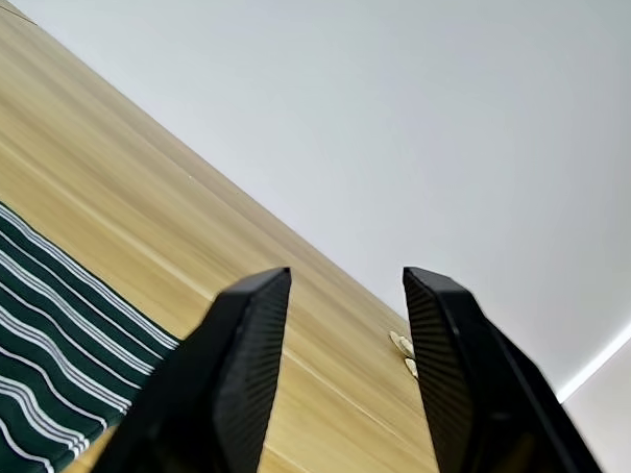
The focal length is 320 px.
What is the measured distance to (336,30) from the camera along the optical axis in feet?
1.89

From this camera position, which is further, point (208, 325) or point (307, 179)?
point (307, 179)

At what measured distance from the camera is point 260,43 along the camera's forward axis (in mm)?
581

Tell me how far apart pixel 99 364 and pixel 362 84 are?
0.58m

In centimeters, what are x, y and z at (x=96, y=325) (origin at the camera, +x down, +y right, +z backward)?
(5.8, -14.1, -20.2)

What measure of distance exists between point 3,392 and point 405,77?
0.65 metres

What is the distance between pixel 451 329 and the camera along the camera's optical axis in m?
0.06

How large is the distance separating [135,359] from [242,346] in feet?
0.59

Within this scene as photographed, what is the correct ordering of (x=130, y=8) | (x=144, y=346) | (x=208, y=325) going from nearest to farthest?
(x=208, y=325), (x=144, y=346), (x=130, y=8)

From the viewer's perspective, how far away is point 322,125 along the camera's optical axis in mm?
614

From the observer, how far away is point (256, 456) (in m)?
0.07

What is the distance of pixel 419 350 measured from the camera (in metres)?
0.08

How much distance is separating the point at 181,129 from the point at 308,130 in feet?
0.80

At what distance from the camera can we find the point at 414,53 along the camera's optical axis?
582 millimetres

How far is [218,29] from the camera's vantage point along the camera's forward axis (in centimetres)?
57.7

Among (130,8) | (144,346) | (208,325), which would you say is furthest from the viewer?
(130,8)

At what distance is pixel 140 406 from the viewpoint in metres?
0.05

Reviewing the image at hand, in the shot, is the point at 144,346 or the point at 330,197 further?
the point at 330,197

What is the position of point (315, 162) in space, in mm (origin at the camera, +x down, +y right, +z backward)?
(-147, 0, -633)

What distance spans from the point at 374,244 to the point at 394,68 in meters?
0.33

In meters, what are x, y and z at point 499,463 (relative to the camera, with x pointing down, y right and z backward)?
(0.039, 0.032, -0.053)

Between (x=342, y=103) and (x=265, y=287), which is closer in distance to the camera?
(x=265, y=287)

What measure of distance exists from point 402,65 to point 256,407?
0.64 meters
